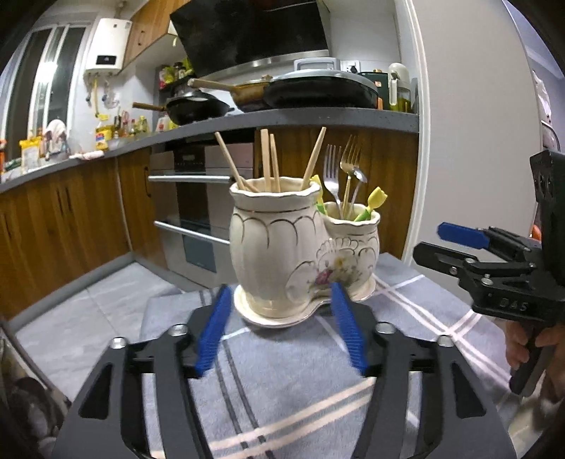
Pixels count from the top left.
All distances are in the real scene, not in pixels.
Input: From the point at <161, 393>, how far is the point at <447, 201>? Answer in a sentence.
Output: The estimated distance from the point at <447, 201> to the point at <161, 393> is 443 millimetres.
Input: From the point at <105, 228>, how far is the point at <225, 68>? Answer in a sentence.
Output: The estimated distance from the point at <225, 68> to the point at <105, 228> is 1242 millimetres.
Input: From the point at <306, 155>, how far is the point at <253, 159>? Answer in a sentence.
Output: The estimated distance from the point at <253, 159> to the point at <306, 155> is 161 millimetres.
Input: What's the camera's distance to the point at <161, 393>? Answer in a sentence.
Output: From the lens, the point at <161, 393> is about 41 millimetres away.
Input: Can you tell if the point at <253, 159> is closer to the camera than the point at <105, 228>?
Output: Yes
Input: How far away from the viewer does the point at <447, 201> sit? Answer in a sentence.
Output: From the lens, the point at <447, 201> is about 312 millimetres away.
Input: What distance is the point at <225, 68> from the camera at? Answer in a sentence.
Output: From where the picture was taken, the point at <225, 68> is about 1024 millimetres away.
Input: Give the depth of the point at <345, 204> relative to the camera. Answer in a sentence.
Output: The point at <345, 204> lies at roughly 269 millimetres from the camera.
